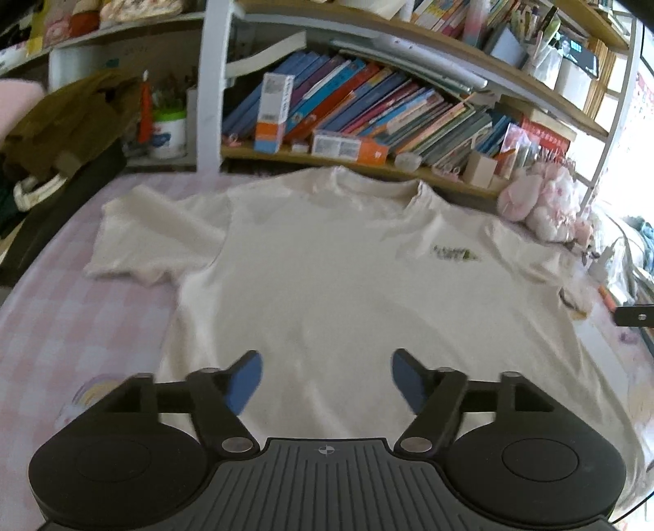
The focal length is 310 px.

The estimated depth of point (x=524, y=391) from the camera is 7.8 centimeters.
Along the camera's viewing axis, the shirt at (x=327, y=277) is 33.0 centimeters out.
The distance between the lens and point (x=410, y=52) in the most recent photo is 38.3 centimeters.
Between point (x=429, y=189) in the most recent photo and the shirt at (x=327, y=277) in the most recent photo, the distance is 31.1 centimeters.
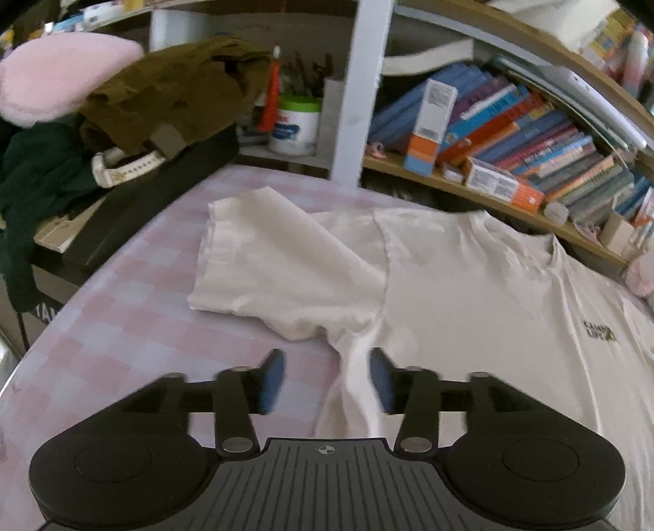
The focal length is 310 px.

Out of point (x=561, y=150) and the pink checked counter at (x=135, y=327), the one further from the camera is point (x=561, y=150).
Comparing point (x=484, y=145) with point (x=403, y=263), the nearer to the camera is point (x=403, y=263).
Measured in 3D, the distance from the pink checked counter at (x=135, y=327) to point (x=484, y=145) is 53.7 centimeters.
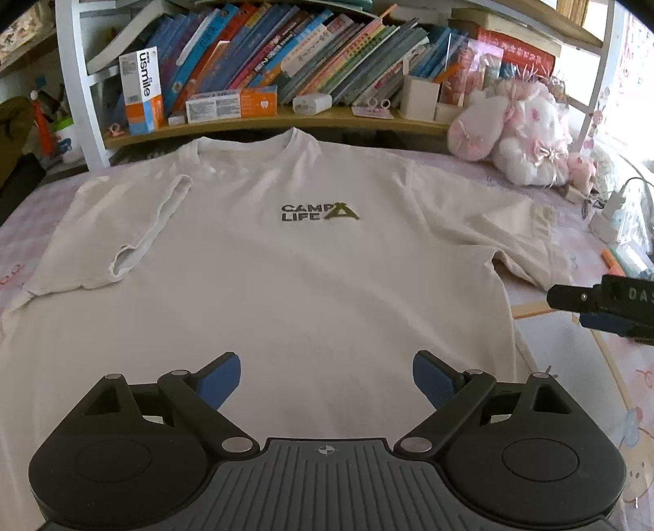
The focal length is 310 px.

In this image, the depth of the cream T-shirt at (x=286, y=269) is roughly 24.9 centimeters.
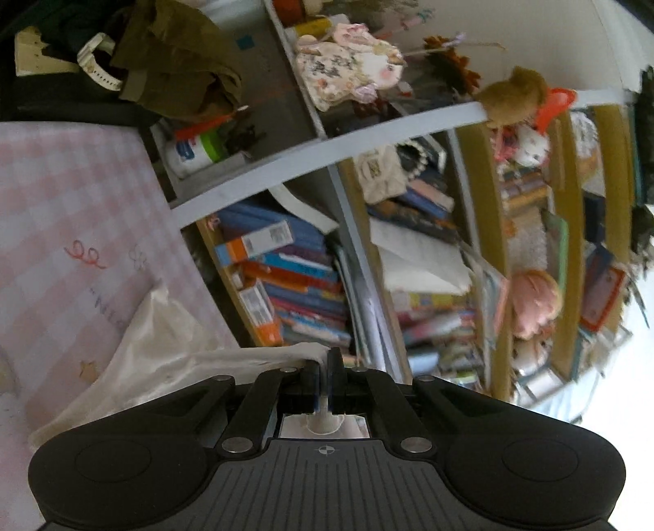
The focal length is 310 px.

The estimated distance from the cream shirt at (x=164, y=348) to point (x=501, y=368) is 79.1 centimeters.
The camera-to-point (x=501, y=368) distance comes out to 71.7 centimeters.
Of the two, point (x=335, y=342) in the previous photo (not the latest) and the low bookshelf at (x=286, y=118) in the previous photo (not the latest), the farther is the low bookshelf at (x=286, y=118) in the previous photo (not the latest).
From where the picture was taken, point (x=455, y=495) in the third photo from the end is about 4.4 centimeters away.
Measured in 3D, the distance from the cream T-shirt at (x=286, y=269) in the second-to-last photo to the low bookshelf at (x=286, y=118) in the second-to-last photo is 29.5 centimeters.
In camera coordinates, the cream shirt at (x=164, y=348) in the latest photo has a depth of 34.5 centimeters.
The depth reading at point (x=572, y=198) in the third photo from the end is 43.6 centimeters.
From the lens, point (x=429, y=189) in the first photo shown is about 51.9 centimeters away.
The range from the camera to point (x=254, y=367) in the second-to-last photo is 19.0 centimeters.
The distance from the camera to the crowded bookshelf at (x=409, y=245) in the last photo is 54.7 centimeters.
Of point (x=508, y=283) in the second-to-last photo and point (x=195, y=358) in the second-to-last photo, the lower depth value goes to point (x=195, y=358) in the second-to-last photo.
